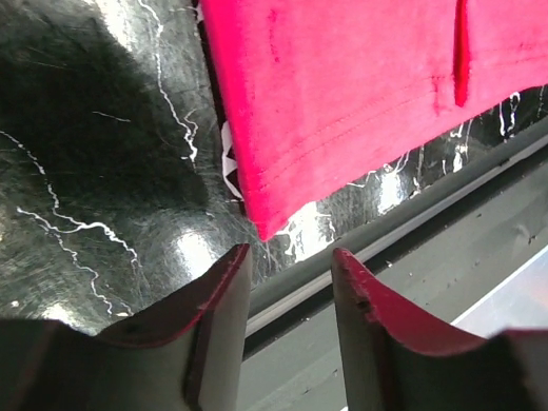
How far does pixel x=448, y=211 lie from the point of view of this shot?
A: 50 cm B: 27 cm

B

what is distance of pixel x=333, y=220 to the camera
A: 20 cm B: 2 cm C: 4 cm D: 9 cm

A

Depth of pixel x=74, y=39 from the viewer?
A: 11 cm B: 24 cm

A

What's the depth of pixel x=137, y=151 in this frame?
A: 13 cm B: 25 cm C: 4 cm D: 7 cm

A

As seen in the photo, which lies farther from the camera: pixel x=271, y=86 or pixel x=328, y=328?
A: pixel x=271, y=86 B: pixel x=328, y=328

B

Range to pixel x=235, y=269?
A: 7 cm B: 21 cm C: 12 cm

C

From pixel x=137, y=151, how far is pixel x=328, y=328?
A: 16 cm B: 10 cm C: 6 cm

A

